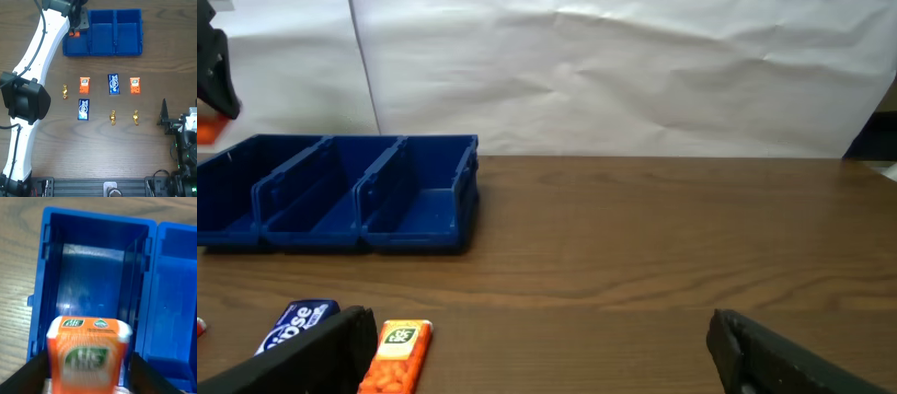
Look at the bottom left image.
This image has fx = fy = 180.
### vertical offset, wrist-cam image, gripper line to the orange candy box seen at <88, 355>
1.4 cm up

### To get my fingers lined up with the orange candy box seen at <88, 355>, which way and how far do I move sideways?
0.2 cm to the right

